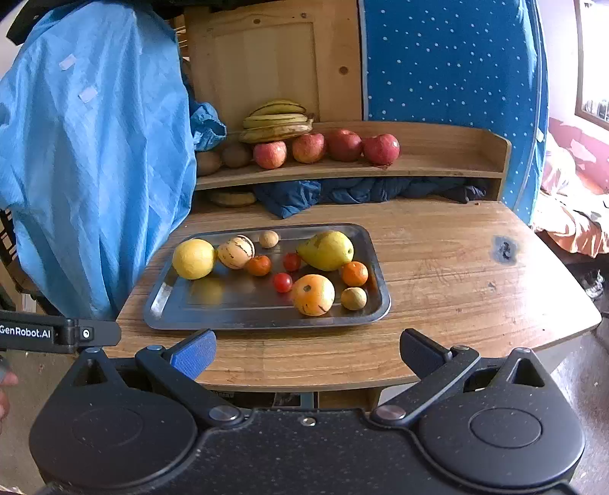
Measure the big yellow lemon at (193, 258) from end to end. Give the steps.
Real size ≈ 5.4 cm
Edge pixels: (193, 238), (193, 279)
Size in the image = 279 - 238 = 41 px
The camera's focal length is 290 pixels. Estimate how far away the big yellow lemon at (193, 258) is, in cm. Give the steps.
Distance = focal length * real size / size in the image = 290 * 5.4 / 41 = 38.2 cm
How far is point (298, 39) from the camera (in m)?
0.43
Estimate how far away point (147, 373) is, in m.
0.07
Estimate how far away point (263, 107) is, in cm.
49.2
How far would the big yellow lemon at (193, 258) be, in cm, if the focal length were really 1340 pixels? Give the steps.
Distance = focal length * real size / size in the image = 1340 * 5.4 / 41 = 176.5 cm
